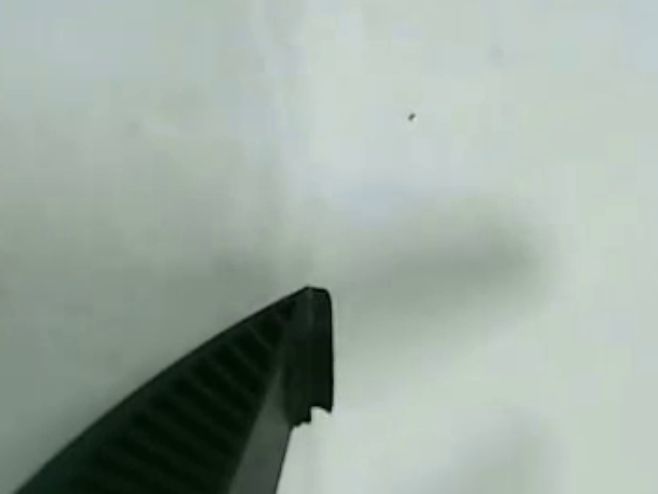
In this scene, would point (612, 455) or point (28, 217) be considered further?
point (612, 455)

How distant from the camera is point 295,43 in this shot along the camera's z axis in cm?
12.8

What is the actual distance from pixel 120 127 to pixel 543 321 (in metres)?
0.076

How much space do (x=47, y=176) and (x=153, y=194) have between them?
0.58 inches

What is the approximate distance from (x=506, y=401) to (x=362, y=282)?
3.3cm

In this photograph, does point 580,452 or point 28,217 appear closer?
point 28,217

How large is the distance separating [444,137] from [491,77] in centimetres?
1.3

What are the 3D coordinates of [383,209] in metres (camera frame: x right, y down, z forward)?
(0.009, -0.006, 0.134)

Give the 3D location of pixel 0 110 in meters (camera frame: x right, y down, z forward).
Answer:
(-0.046, -0.019, 0.120)

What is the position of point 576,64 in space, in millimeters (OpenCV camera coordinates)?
(42, -31, 140)

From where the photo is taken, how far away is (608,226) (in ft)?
0.471

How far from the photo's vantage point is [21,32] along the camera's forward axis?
119 millimetres

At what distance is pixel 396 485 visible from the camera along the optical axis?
13.9 centimetres

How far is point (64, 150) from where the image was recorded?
0.122 m

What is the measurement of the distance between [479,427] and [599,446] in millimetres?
23

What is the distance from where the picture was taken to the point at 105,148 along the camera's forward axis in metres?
0.123

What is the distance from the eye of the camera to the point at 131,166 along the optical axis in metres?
0.124

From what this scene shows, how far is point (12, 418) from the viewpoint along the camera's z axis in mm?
123

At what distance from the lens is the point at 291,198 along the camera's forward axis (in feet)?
0.428

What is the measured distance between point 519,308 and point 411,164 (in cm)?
3.1
